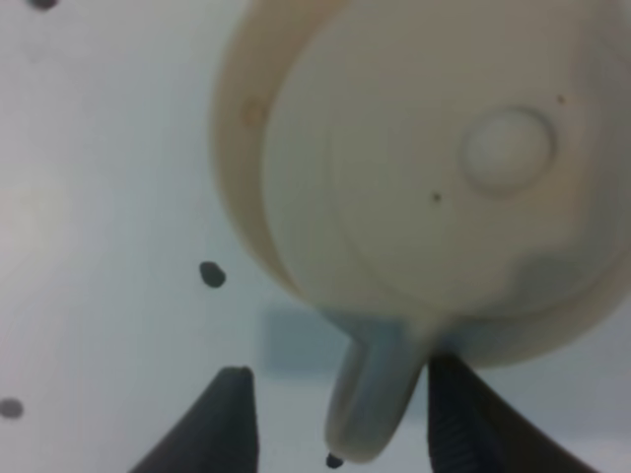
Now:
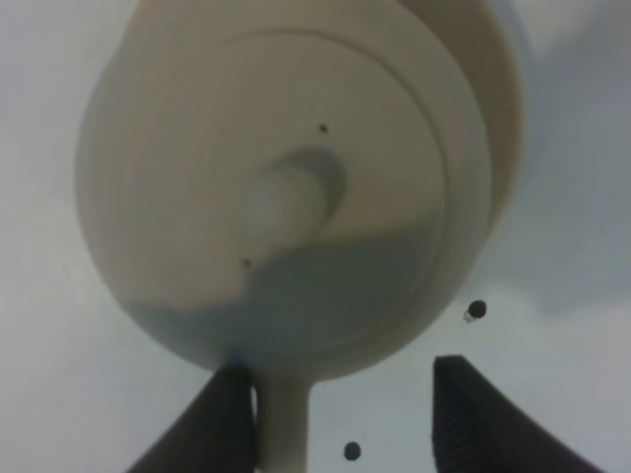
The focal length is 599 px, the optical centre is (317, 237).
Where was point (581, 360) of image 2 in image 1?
[576, 438]
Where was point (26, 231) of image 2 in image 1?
[115, 122]
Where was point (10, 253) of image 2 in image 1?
[88, 138]
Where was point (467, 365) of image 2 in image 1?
on the gripper
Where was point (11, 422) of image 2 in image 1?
[2, 310]
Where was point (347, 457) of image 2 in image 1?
[328, 462]
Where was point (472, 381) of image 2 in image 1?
on the gripper
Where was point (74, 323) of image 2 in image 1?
[119, 231]
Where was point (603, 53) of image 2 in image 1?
out of view
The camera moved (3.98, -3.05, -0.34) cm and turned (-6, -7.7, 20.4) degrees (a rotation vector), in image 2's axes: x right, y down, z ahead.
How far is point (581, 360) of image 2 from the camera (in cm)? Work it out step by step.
Match in image 1: (576, 438)
Lens distortion: small
Without the rotation = (576, 438) rotated by (6, 7.7, -20.4) degrees = (717, 262)
Disparity in x = 717 - 581 = 136 px
Pixels from centre = 717 - 317 = 400 px
Depth = (focal length * move right - pixels from centre * move ahead) / disparity = (599 * 3.98 - 400 * (-0.34)) / 136 = (2384.02 - (-136)) / 136 = 2520.02 / 136 = 18.5 cm
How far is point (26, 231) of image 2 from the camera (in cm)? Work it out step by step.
Match in image 1: (115, 122)
Lens distortion: small
Without the rotation = (115, 122) rotated by (6, 7.7, -20.4) degrees = (159, 126)
Disparity in x = 159 - 26 = 133 px
Pixels from centre = 159 - 317 = -158 px
Depth = (focal length * move right - pixels from centre * move ahead) / disparity = (599 * 3.98 - (-158) * (-0.34)) / 133 = (2384.02 - 53.72) / 133 = 2330.3 / 133 = 17.5 cm
